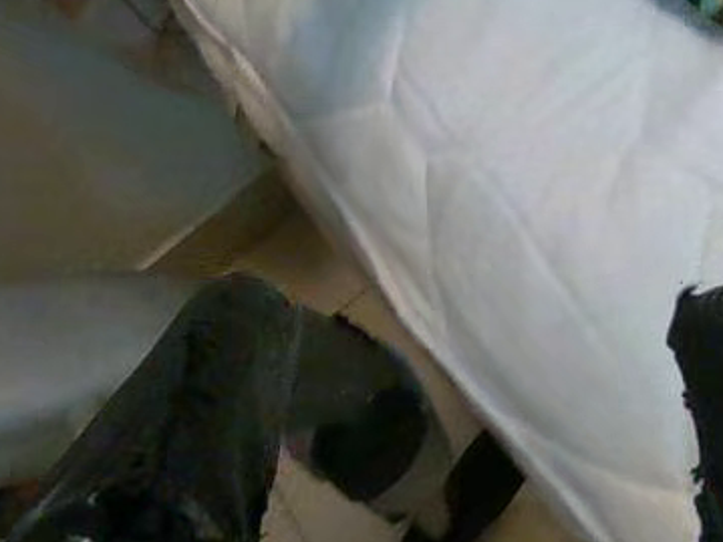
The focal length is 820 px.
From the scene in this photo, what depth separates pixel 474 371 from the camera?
0.310 metres

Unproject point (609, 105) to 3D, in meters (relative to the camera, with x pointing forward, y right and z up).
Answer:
(0.263, 0.082, 0.055)

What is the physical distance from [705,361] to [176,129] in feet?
2.724

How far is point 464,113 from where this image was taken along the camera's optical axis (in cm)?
30.1

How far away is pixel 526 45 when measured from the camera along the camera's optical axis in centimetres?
29.0

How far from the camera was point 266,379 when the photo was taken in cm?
9.1

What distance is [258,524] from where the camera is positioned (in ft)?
0.263

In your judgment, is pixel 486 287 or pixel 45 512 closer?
pixel 45 512

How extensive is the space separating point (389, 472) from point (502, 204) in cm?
31.6

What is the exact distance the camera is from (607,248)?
9.87 inches

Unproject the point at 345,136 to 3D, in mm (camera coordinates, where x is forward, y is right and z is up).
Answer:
(358, -7, 59)

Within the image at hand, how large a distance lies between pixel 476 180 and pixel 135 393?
0.230 m

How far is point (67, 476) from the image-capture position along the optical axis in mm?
67

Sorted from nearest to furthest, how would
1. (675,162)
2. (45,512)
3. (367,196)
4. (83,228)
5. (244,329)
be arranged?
(45,512) → (244,329) → (675,162) → (367,196) → (83,228)

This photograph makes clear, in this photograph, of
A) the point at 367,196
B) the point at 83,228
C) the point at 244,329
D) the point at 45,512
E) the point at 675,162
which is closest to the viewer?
the point at 45,512

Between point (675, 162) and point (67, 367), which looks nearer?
point (675, 162)

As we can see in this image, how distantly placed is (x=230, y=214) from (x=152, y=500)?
0.908m

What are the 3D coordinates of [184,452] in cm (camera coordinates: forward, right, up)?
(7.0, -1.5, -1.5)

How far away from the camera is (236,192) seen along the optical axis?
0.943 metres

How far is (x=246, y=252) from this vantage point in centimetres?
102.4

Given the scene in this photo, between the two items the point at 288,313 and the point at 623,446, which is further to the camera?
the point at 623,446

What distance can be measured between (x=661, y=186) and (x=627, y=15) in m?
0.068

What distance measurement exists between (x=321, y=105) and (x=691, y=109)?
175 mm
